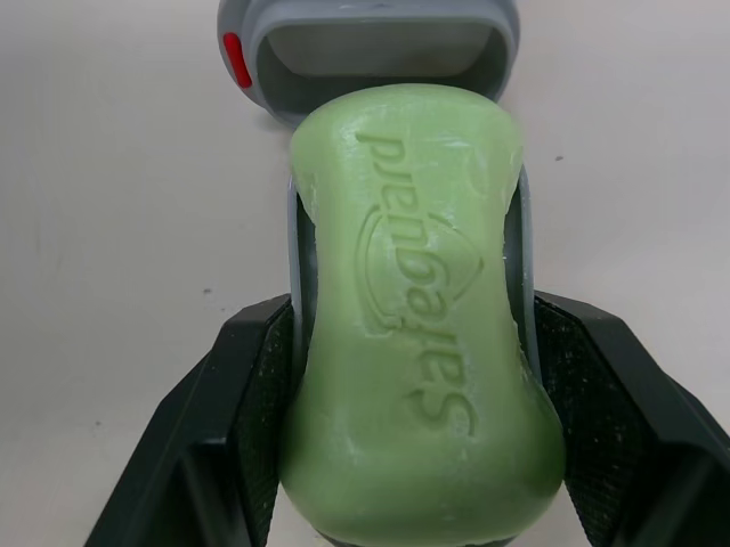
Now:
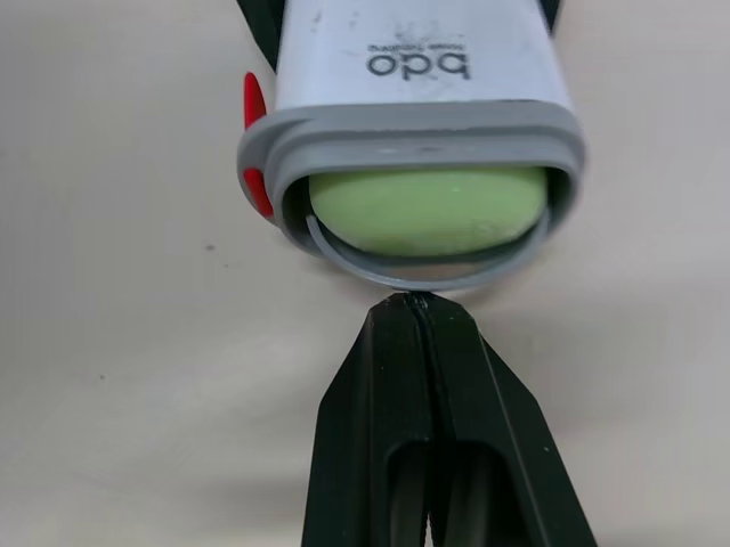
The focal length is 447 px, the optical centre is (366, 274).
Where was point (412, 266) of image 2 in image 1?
moved
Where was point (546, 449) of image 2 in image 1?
on the gripper
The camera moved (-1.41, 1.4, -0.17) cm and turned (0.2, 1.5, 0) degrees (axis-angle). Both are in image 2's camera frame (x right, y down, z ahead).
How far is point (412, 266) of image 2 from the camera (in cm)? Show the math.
In image 1: it moved, so can't triangulate
Depth ≈ 9.2 cm
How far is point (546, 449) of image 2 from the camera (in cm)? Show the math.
In image 1: it moves with the camera, so can't triangulate
Depth ≈ 5.9 cm
